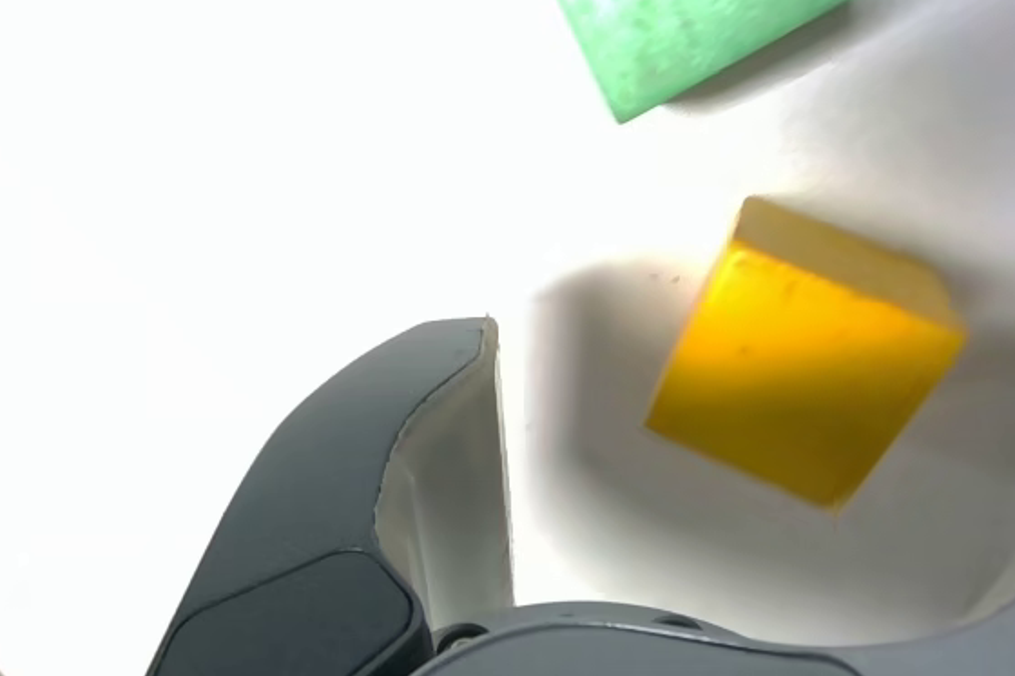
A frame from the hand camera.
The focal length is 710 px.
A sideways reach starts at the green cube at (662, 22) and ends at the yellow cube at (818, 339). Which image direction is that, right or left? Answer in JSON.
Answer:
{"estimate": "right"}
Which sideways nudge to the green cube at (662, 22) is the risky one with the yellow cube at (818, 339) nearby, left or right from the camera's view? Answer in JSON.
Answer:
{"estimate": "right"}
